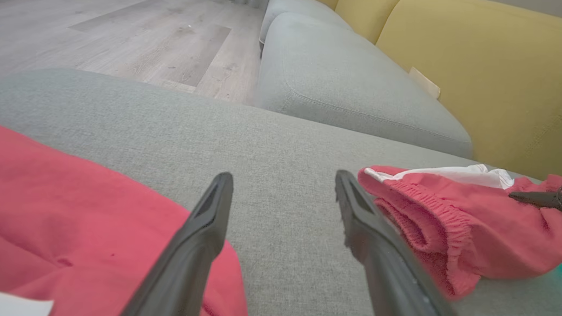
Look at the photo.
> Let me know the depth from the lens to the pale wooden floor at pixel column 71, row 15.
Close to 1422 mm.
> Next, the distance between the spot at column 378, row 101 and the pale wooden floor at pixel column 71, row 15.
About 1745 mm.
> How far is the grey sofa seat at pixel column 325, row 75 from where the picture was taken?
Close to 651 mm.
